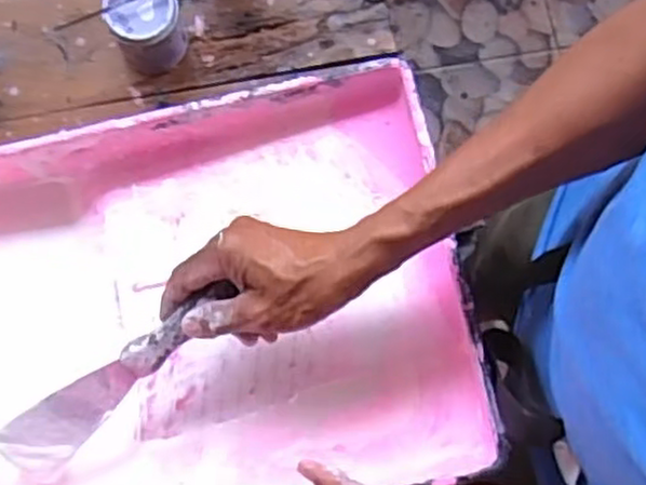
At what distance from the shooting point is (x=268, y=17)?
2.150 ft

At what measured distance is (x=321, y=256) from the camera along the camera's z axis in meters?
0.439

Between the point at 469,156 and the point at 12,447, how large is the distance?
1.152 feet

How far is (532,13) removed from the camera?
58.44 inches

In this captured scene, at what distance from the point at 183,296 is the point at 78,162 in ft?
0.545

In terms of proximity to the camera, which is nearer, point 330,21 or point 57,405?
point 57,405

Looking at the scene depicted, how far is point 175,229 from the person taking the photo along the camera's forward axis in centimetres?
56.3

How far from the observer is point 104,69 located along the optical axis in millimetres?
636

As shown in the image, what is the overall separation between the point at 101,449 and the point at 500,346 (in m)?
0.286

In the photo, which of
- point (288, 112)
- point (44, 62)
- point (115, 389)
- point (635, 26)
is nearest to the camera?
point (635, 26)

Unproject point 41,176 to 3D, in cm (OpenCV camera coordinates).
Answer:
(-21.4, -5.0, 58.2)

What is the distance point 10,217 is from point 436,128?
97.1 centimetres

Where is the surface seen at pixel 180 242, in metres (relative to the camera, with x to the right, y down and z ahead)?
(-0.103, 0.000, 0.561)

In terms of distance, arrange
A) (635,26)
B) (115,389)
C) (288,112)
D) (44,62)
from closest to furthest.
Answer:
(635,26)
(115,389)
(288,112)
(44,62)

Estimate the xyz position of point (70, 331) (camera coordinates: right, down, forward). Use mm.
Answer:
(-183, 64, 562)

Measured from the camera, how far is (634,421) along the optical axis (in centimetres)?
34.3

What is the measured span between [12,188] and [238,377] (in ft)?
0.748

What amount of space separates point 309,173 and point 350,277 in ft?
0.462

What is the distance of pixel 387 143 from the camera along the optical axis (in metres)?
0.553

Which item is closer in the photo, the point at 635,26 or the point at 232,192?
the point at 635,26

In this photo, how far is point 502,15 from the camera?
1.480m

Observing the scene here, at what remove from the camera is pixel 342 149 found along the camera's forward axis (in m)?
0.556

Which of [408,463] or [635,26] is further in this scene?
[408,463]
